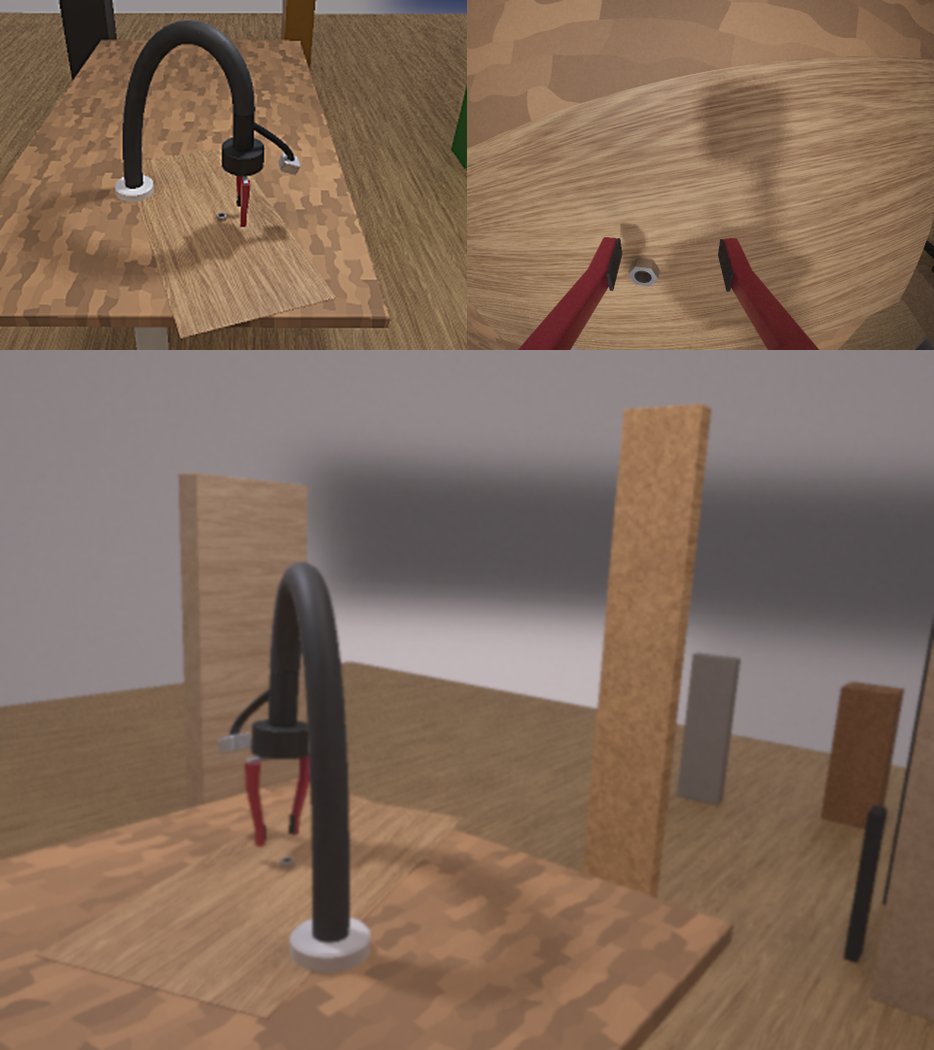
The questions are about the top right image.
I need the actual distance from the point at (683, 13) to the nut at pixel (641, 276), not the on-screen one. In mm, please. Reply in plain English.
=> A straight line from the point at (683, 13) to the nut at pixel (641, 276) would be 177 mm long.
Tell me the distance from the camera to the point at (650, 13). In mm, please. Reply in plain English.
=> From where the picture was taken, the point at (650, 13) is about 111 mm away.
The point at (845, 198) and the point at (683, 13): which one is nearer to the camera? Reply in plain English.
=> Out of the point at (845, 198) and the point at (683, 13), closest to the camera is the point at (683, 13).
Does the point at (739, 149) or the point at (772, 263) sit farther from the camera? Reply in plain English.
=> Depth comparison of the point at (739, 149) and the point at (772, 263): the farther is the point at (772, 263).
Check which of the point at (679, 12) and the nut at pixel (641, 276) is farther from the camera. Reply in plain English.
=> Ranking the point at (679, 12) and the nut at pixel (641, 276) by depth, the farther comes out as the nut at pixel (641, 276).
